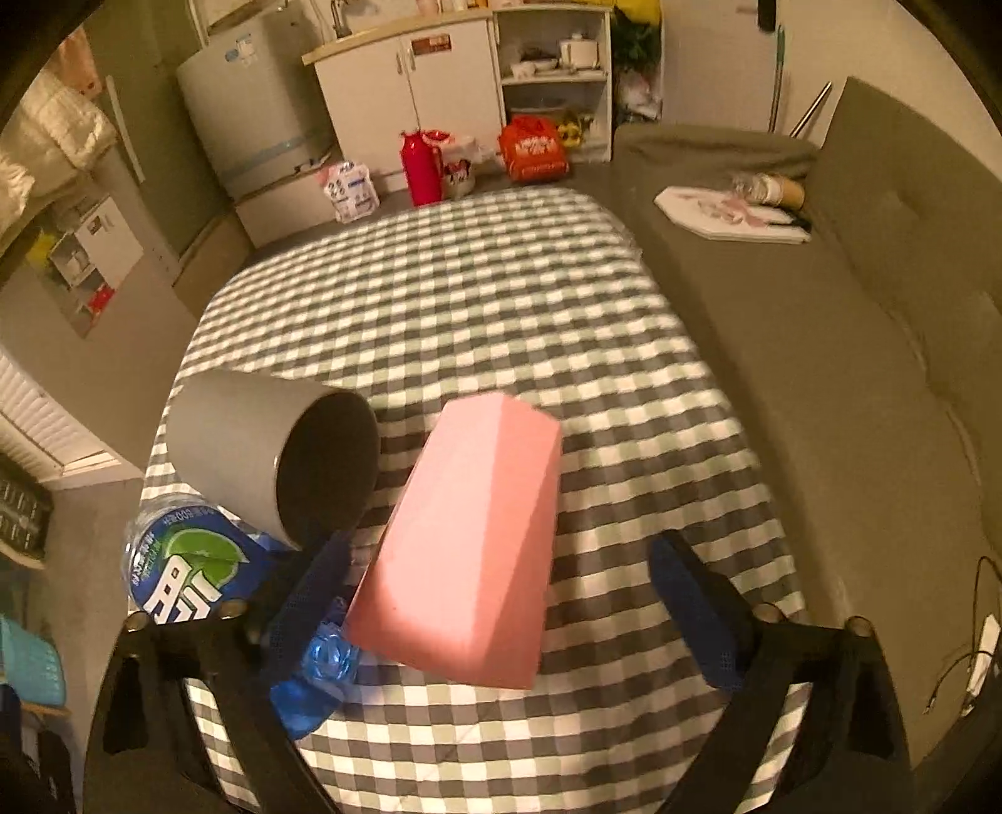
* **straight-line distance the grey cup seen at 258,436 to the pink hexagonal cup seen at 450,600:** 9 cm
* **distant one of the grey cup seen at 258,436, the pink hexagonal cup seen at 450,600:** the grey cup
* **the pink hexagonal cup seen at 450,600_width:** 5 cm
